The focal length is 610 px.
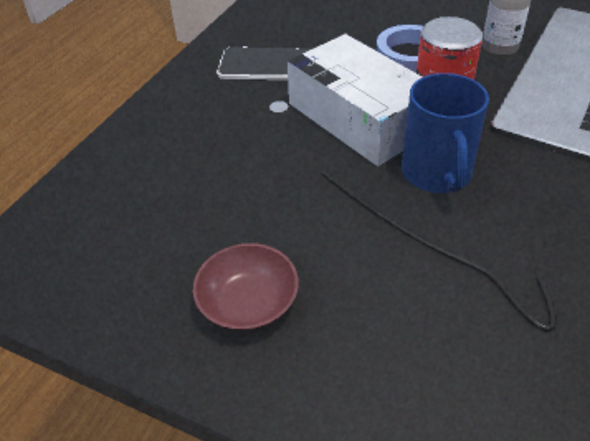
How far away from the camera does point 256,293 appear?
0.60m

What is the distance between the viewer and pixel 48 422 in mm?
1375

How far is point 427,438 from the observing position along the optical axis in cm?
50.5

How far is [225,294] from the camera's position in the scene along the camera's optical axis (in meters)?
0.60

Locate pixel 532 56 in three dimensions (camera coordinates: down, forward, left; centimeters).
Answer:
(-23.5, 86.0, -34.2)

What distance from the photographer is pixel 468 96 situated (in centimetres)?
67.6

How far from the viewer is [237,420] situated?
0.52 m

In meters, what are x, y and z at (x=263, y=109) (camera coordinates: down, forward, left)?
(-0.150, 0.814, 0.043)

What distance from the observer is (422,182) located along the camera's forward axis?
69.2 cm

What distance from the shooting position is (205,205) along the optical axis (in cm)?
69.4

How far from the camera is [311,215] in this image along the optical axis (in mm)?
678
